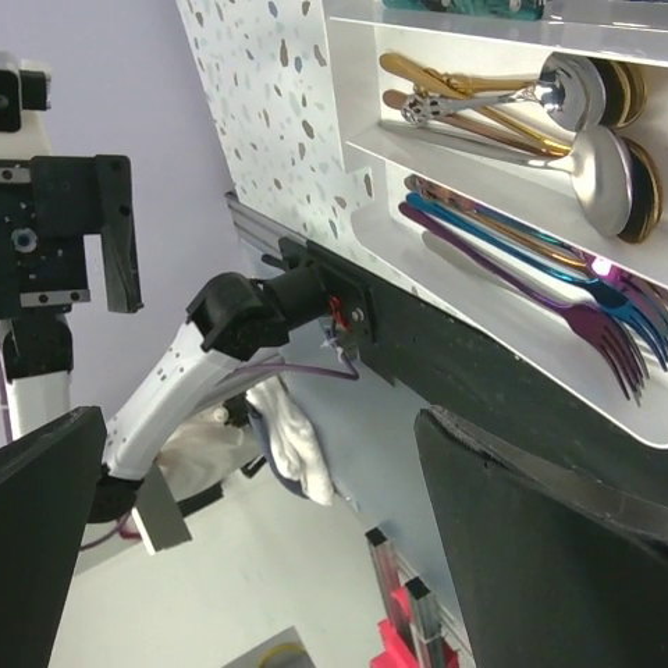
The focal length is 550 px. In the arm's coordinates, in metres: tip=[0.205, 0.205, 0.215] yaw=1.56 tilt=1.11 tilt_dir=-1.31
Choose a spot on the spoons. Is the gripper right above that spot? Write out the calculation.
Spoons: at (583, 121)
Going straight down, the gripper lands: right of the picture
Error right in the picture ~ -0.053 m
Error up in the picture ~ -0.015 m
Picture right, in the arm's axes = (cos(yaw), sin(yaw)) = (cos(1.56), sin(1.56)) = (0.011, 1.000)
Picture up, in the arm's axes = (-sin(yaw), cos(yaw)) = (-1.000, 0.011)
Move = error right * picture right + error up * picture up = -0.053 * (0.011, 1.000) + (-0.015) * (-1.000, 0.011) = (0.014, -0.053) m
Target = tip + move = (0.205, 0.205) + (0.014, -0.053) = (0.219, 0.152) m
Distance to move = sqrt(0.014**2 + (-0.053)**2) = 0.055 m
Lined up (within 0.02 m)? 0.055 >= 0.02, so no
